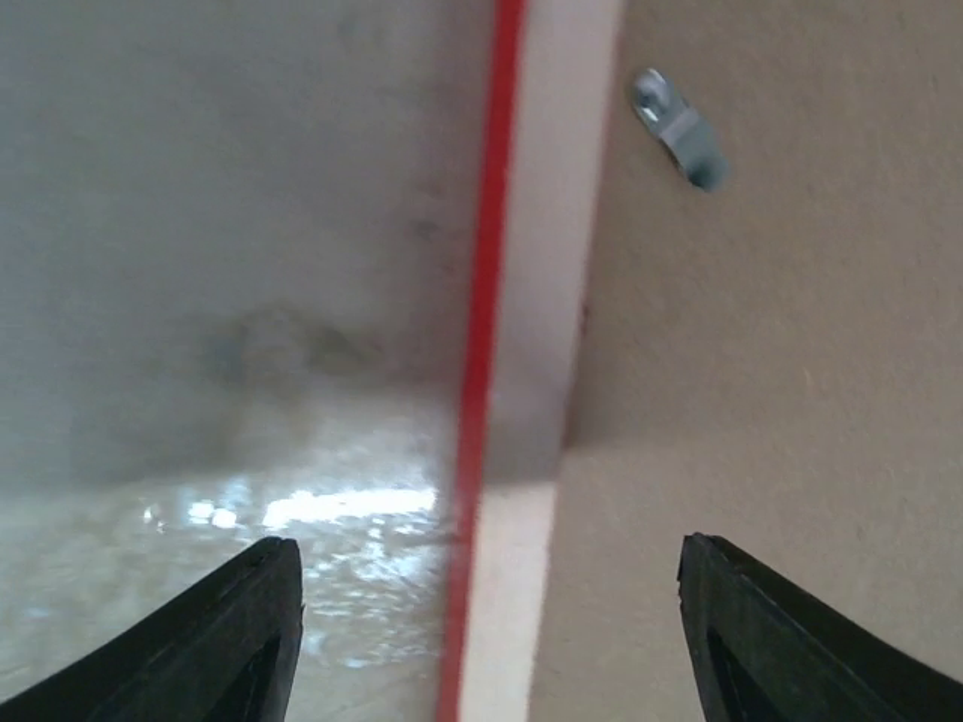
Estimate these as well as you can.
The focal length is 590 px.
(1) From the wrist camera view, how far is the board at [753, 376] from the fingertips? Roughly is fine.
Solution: 79 mm
